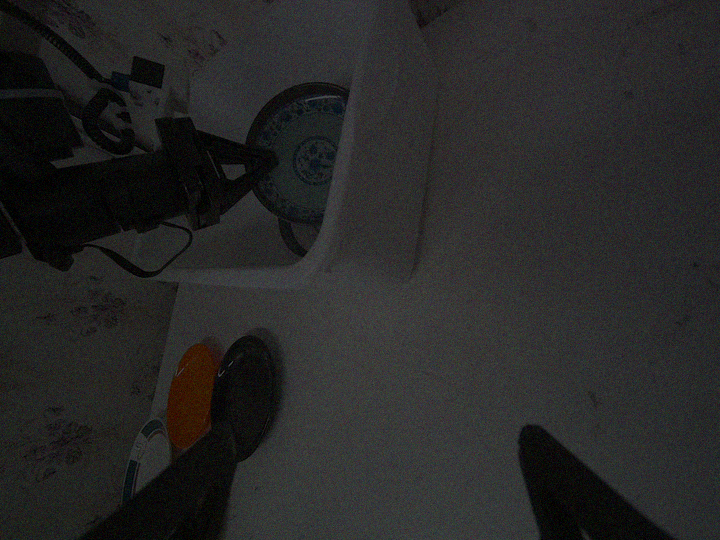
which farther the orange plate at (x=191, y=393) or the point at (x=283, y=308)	orange plate at (x=191, y=393)
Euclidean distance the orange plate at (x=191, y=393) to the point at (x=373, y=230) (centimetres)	47
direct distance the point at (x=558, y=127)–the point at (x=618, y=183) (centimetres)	7
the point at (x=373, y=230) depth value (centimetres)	24
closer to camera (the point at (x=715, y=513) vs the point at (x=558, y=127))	point at (x=715, y=513)
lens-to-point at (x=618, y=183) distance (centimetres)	22
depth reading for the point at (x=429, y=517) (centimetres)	25
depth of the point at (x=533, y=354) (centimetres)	23
